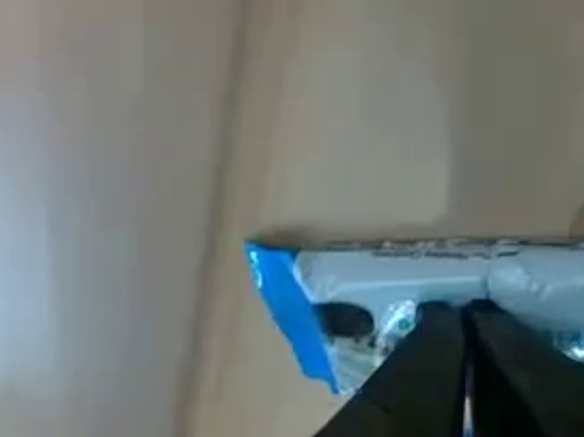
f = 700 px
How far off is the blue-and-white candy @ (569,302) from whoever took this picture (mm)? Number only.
98
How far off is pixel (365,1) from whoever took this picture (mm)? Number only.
91
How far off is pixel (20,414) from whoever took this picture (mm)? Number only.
190
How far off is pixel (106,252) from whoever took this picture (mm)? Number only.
140
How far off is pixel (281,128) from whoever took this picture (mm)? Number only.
107
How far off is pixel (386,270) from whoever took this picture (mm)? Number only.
109
